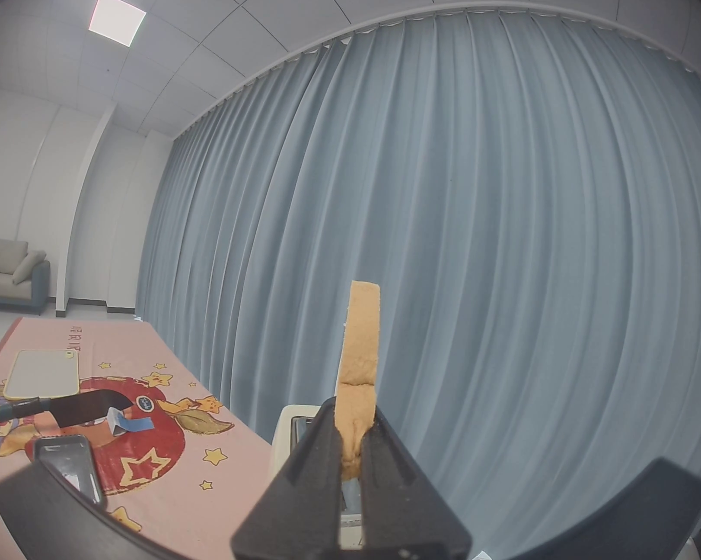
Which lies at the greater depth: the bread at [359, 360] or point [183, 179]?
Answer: point [183, 179]
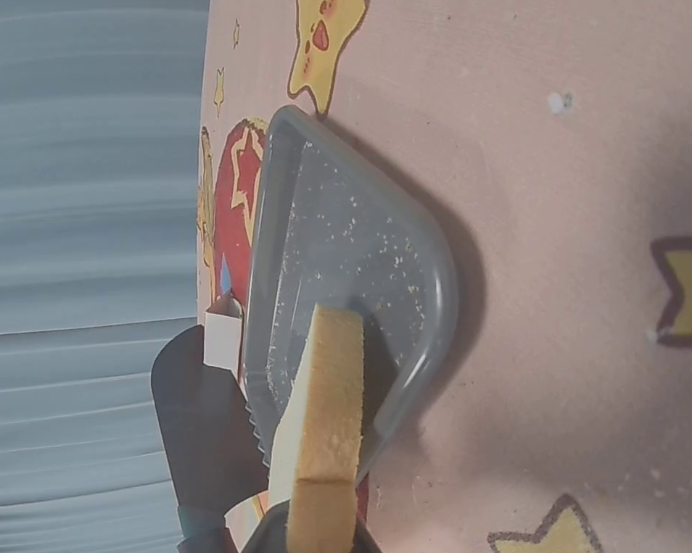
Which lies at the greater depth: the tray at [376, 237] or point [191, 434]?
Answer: point [191, 434]
